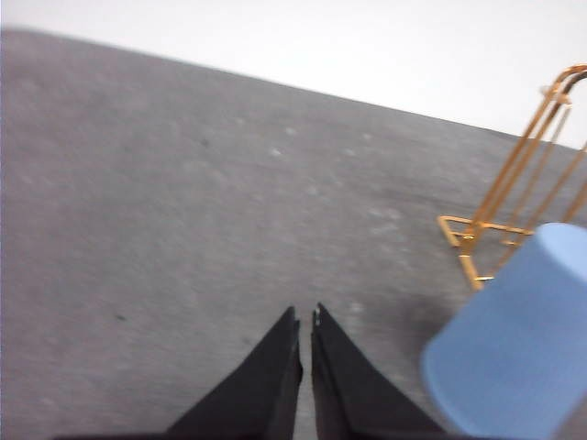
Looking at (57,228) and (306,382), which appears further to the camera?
(57,228)

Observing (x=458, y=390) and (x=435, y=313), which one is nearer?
(x=458, y=390)

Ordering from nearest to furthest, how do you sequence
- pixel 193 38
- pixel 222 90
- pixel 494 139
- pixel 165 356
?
pixel 165 356 → pixel 222 90 → pixel 193 38 → pixel 494 139

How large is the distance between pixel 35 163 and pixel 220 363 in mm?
244

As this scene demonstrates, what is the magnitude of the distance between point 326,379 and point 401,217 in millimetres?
346

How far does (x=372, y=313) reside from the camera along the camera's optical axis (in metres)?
0.296

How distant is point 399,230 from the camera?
15.67 inches

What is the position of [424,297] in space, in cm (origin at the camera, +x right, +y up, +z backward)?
(9.3, -6.1, -32.5)

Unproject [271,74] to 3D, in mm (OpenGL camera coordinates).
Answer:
(-56, 241, -693)

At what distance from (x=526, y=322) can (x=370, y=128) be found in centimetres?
45.5

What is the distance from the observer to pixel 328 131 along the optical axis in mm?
572

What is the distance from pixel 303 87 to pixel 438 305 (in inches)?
19.48

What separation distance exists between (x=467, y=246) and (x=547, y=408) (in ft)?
0.606

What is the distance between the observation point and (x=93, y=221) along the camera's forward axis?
305 millimetres

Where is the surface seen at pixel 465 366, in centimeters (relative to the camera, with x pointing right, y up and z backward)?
(9.0, -8.2, -23.5)

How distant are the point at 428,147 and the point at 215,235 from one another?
40.0 centimetres

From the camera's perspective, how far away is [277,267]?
1.022 ft

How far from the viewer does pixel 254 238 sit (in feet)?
1.097

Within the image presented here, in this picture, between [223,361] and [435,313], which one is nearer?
[223,361]

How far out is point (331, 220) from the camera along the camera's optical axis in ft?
1.264

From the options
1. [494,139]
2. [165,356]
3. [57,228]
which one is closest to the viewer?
[165,356]

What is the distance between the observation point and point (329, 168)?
476mm

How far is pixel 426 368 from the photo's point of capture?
26.7cm
